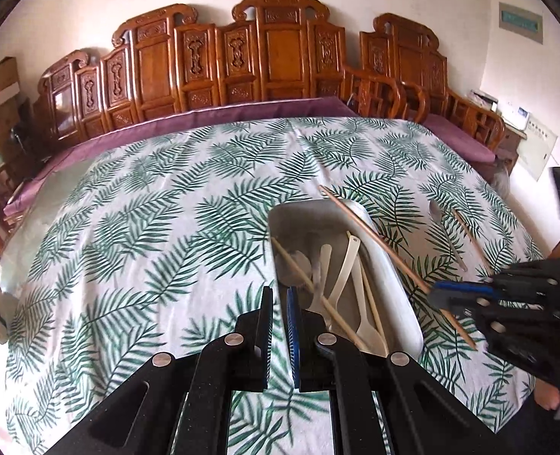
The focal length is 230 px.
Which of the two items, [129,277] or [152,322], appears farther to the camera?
[129,277]

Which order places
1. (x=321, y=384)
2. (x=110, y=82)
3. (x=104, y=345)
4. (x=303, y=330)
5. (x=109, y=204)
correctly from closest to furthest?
1. (x=321, y=384)
2. (x=303, y=330)
3. (x=104, y=345)
4. (x=109, y=204)
5. (x=110, y=82)

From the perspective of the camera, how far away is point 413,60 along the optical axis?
1020 mm

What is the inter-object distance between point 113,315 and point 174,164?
1.109 feet

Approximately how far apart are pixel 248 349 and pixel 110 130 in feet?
4.976

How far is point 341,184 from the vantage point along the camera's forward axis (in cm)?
39.9

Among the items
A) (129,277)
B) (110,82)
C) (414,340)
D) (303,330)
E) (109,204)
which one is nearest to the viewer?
(303,330)

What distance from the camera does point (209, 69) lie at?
985 millimetres

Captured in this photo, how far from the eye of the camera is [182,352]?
0.672 feet

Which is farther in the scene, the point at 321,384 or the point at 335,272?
the point at 335,272

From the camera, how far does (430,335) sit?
0.210 metres

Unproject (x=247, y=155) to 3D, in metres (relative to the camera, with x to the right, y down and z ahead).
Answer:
(-0.068, -0.149, 0.468)

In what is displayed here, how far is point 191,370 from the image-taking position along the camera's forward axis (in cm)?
6.7

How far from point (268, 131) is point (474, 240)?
519 mm

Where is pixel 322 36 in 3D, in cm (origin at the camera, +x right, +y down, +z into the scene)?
(23.0, -104.4, 94.6)

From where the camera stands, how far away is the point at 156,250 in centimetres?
29.9

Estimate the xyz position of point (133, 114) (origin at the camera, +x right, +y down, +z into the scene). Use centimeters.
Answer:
(-82.9, -64.9, 102.3)

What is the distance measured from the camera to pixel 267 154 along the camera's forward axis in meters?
0.470

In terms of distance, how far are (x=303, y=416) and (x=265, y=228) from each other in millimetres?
240

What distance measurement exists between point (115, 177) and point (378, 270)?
0.564 metres

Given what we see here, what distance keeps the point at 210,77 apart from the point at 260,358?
130.3 cm

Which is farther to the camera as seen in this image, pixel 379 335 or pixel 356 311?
pixel 356 311

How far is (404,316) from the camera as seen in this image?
0.191 meters
